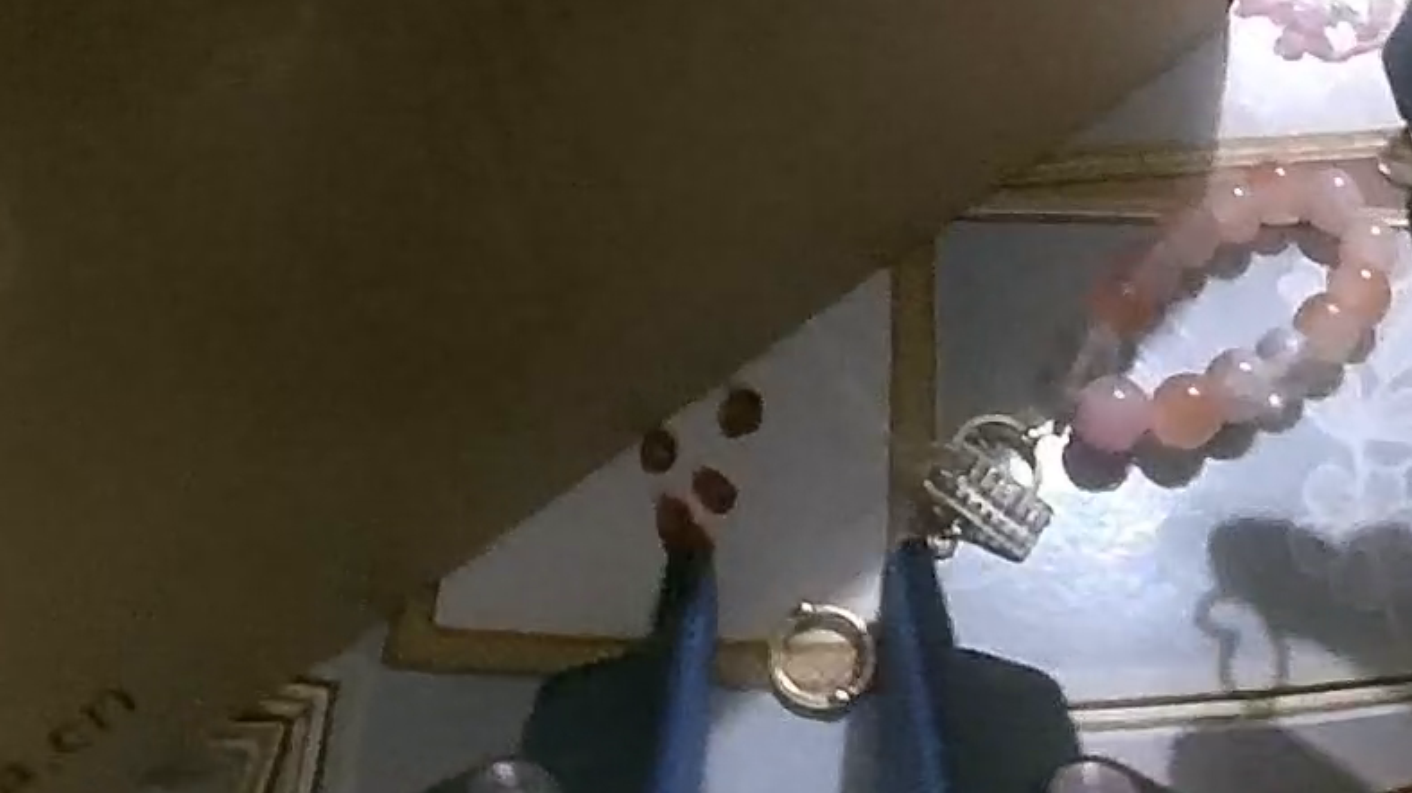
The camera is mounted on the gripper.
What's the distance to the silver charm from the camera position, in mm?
135 mm

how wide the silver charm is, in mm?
16 mm

